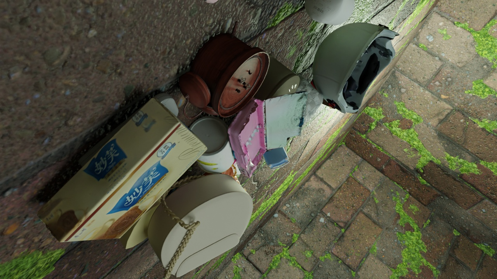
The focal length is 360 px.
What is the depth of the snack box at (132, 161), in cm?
50.9
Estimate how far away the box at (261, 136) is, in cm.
70.0
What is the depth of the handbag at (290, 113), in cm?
90.7
